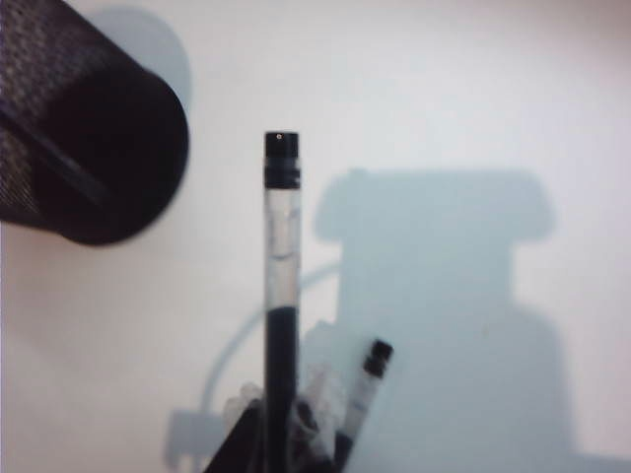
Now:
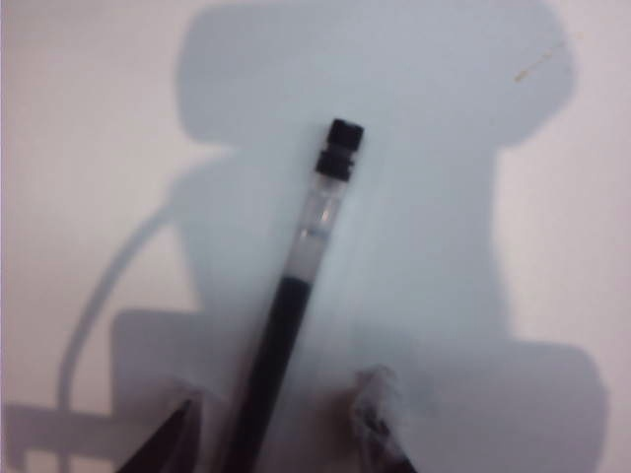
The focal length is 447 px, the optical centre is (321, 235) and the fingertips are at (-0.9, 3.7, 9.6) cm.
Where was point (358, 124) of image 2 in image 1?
[389, 344]
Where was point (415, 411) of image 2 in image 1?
out of view
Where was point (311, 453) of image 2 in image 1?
out of view
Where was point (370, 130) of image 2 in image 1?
[395, 348]
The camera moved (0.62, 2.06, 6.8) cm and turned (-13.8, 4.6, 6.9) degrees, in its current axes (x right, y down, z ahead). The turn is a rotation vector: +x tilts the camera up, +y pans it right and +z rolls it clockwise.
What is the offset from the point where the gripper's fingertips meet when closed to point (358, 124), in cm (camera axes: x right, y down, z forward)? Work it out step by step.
Match in image 1: (389, 344)
Lens distortion: small
Without the rotation = (389, 344) rotated by (13.8, -4.6, -6.9) degrees = (357, 228)
Disparity in y = 228 - 124 = 104 px
Pixels from centre = 228 - 235 = -7 px
Depth = (focal length · move down - pixels from centre · move ahead) / disparity = (447 · 2.06 - (-7) · 6.8) / 104 = (920.82 - (-47.6)) / 104 = 968.42 / 104 = 9.3 cm
Right of the camera = (x - centre x) · depth / focal length = (358 - 321) · 9.3 / 447 = 0.8 cm
Down from the camera = (y - centre y) · depth / focal length = (124 - 235) · 9.3 / 447 = -2.3 cm
From the fingertips = (right, down, depth) - fingertips = (0.8, -2.3, 9.3) - (-0.9, 3.7, 9.6) = (1.7, -6.0, -0.3) cm
If I closed now, would that point be between the fingertips? no
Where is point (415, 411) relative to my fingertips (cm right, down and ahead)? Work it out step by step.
Match in image 1: out of view, so can't triangulate
Estimated depth ≈ 10.3 cm
Right of the camera = (x - centre x) · depth / focal length = (415 - 321) · 10.3 / 447 = 2.2 cm
Down from the camera = (y - centre y) · depth / focal length = (411 - 235) · 10.3 / 447 = 4.1 cm
From the fingertips = (right, down, depth) - fingertips = (2.2, 4.1, 10.3) - (-0.9, 3.7, 9.6) = (3.1, 0.4, 0.7) cm
If I closed now, would that point be between the fingertips? maybe
